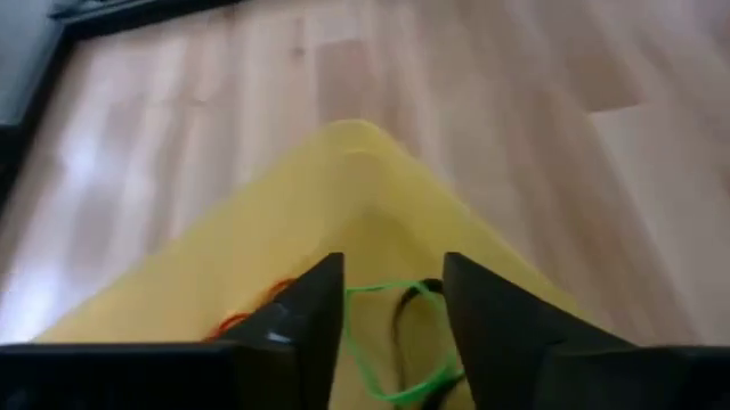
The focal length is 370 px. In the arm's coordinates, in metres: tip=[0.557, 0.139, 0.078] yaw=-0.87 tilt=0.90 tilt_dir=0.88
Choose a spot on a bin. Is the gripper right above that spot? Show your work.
Bin: pixel (341, 195)
Going straight down, the gripper lands at: (425, 329)
Gap right in the image: about -0.043 m
Gap up in the image: about 0.079 m
Image right, in the arm's axes = (cos(yaw), sin(yaw)) = (cos(-0.87), sin(-0.87)) = (0.645, -0.764)
Image up, in the arm's axes = (-sin(yaw), cos(yaw)) = (0.764, 0.645)
Move = gap right * image right + gap up * image up = -0.043 * (0.645, -0.764) + 0.079 * (0.764, 0.645) = (0.033, 0.084) m
Target = tip + move = (0.557, 0.139) + (0.033, 0.084) = (0.590, 0.223) m
Distance to move = sqrt(0.033^2 + 0.084^2) = 0.090 m
Lined up (within 0.02 m)? 0.090 >= 0.02, so no
